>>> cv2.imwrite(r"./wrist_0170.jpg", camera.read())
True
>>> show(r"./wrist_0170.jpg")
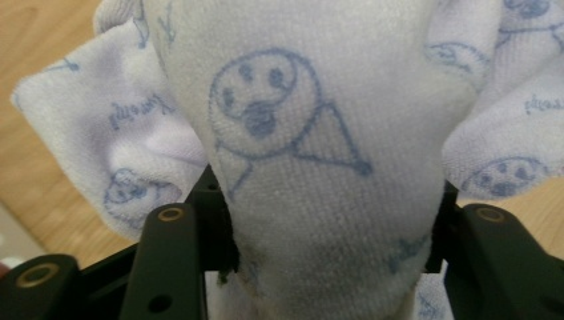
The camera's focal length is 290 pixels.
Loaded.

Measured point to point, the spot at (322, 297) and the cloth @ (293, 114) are 0.046 meters apart.
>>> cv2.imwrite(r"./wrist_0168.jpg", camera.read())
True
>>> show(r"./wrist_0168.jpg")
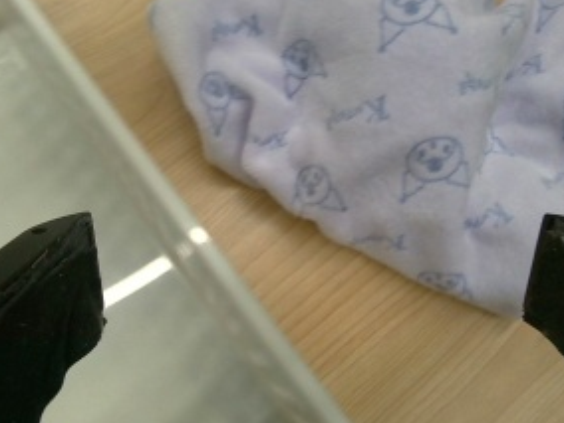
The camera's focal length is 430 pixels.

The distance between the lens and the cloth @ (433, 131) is 0.166 meters.
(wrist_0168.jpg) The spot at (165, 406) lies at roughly 0.181 meters from the camera.
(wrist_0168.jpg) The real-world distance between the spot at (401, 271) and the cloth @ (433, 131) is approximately 0.066 meters.
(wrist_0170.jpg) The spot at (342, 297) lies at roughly 0.071 meters from the camera.
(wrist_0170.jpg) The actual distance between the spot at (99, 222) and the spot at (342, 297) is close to 0.135 meters.
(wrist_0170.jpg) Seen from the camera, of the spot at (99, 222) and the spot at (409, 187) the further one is the spot at (99, 222).
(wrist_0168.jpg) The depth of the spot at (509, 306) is 0.191 meters.
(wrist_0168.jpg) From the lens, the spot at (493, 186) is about 0.190 meters away.
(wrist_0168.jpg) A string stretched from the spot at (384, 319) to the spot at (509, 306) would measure 0.054 meters.
